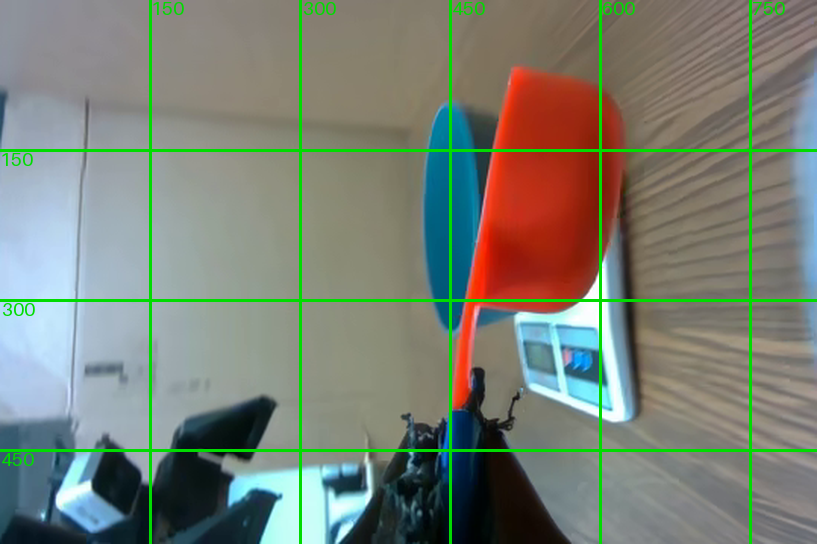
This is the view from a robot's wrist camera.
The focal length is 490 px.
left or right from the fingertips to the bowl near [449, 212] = left
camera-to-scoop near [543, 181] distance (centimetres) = 10.6
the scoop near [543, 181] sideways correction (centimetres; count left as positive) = -1.6
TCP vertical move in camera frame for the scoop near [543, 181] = up
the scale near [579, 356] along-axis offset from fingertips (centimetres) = 21.7
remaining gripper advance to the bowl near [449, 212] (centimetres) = 35.0
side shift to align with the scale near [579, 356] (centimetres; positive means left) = -7.5
